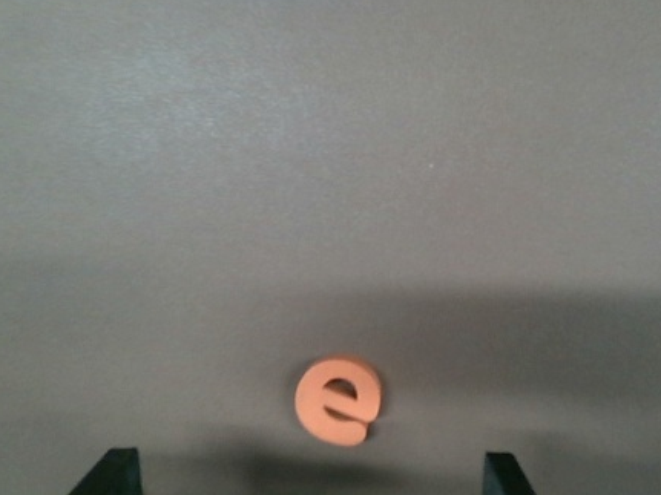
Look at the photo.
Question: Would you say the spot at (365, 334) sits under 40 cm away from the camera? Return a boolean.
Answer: True

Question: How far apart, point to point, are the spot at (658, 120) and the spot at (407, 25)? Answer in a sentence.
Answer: They're about 7.9 cm apart.

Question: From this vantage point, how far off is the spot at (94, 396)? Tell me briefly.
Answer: Depth: 19.2 cm.

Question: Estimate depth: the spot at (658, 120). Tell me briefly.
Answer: Approximately 16.9 cm.

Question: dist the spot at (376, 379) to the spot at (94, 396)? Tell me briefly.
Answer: Close to 9.1 cm.

